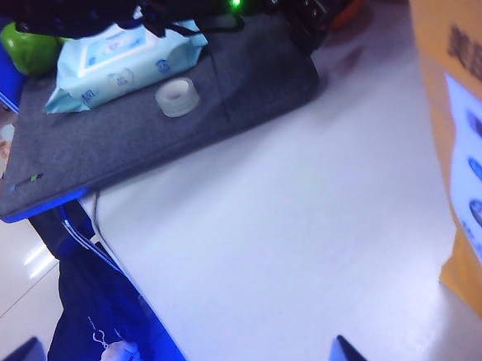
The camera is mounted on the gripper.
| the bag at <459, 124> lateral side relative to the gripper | right |
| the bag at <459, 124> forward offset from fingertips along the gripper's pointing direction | 41 mm |
